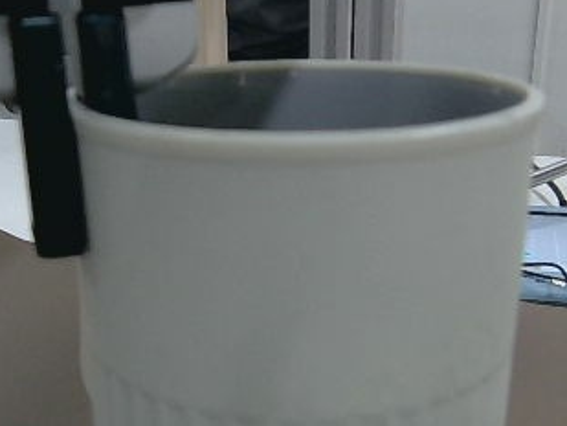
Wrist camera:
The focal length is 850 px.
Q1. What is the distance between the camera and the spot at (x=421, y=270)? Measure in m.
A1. about 0.148 metres

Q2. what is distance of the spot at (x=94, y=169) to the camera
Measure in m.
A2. about 0.154 metres

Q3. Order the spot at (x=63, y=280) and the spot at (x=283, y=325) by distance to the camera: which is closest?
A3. the spot at (x=283, y=325)

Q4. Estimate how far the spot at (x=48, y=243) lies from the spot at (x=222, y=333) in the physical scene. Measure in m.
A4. about 0.040 metres

